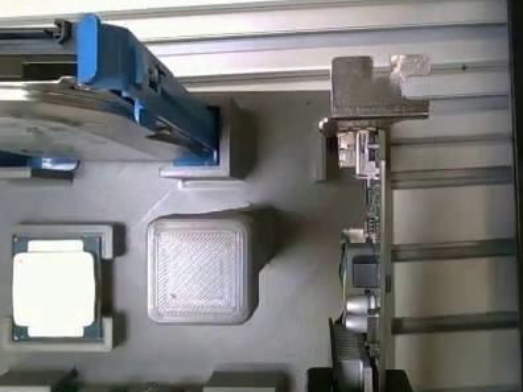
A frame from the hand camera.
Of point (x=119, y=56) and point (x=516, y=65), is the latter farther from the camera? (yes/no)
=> Yes.
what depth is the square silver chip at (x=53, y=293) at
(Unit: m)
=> 0.273
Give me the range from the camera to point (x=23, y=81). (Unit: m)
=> 0.134
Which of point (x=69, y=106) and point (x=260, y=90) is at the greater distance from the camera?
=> point (x=260, y=90)
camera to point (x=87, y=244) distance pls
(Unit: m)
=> 0.275
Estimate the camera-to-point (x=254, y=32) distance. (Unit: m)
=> 0.286
